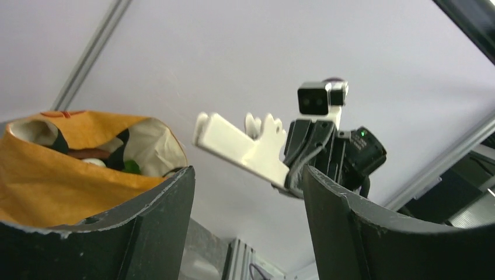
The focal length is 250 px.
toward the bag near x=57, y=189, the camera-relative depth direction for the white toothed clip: farther
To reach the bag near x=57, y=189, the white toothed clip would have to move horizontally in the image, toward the left.
